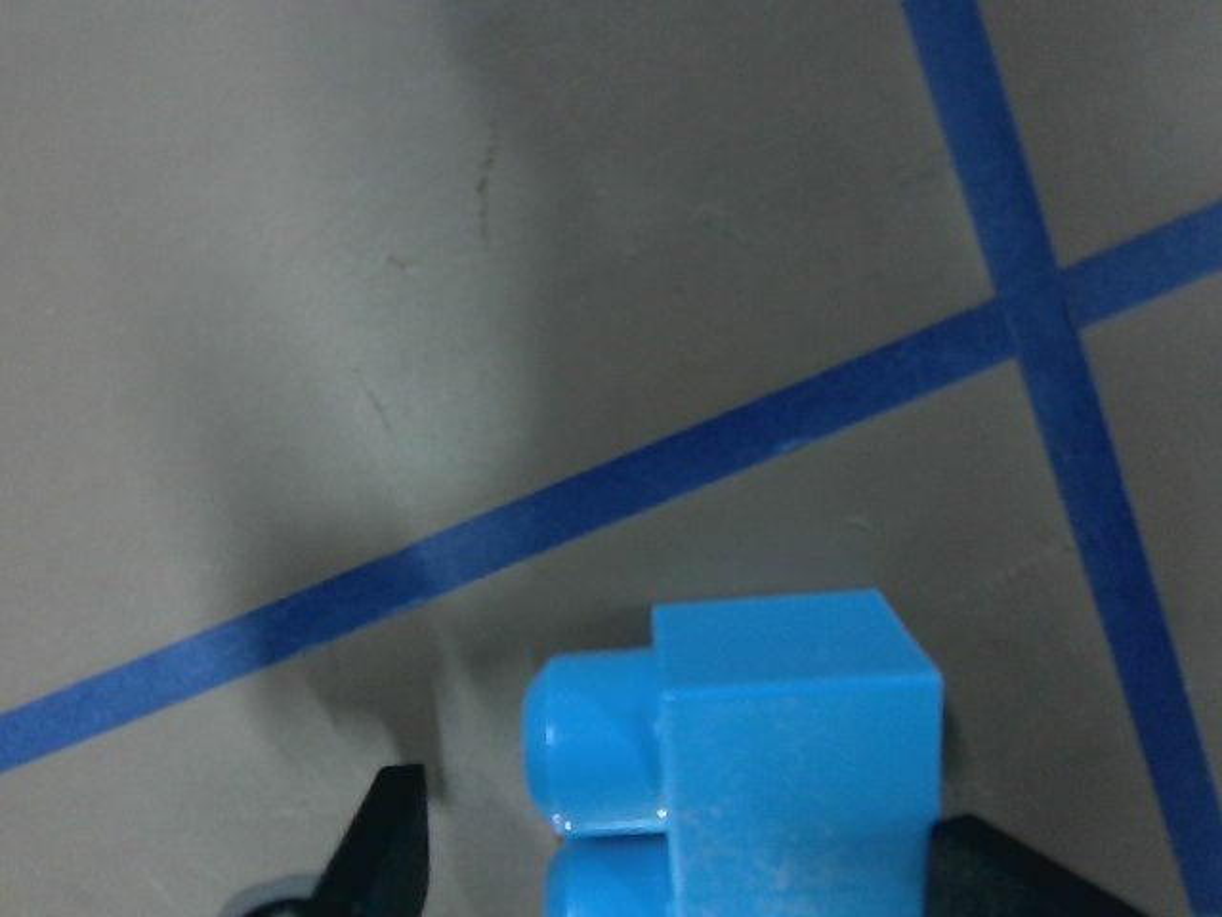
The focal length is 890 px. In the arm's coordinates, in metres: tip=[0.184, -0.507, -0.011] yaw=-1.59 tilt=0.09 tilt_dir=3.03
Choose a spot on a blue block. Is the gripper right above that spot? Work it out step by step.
Blue block: pixel (753, 759)
Going straight down, the gripper lands at: (684, 779)
Offset right in the image ≈ 0.008 m
Offset up in the image ≈ 0.023 m
Image right, in the arm's axes = (cos(yaw), sin(yaw)) = (cos(-1.59), sin(-1.59)) = (-0.019, -1.000)
Image up, in the arm's axes = (-sin(yaw), cos(yaw)) = (1.000, -0.019)
Move = offset right × image right + offset up × image up = 0.008 × (-0.019, -1.000) + 0.023 × (1.000, -0.019) = (0.023, -0.008) m
New position = tip + move = (0.184, -0.507) + (0.023, -0.008) = (0.207, -0.515) m
Distance to move = √(0.023² + (-0.008)²) = 0.024 m
Lined up (within 0.02 m)? 0.024 ≥ 0.02, so no
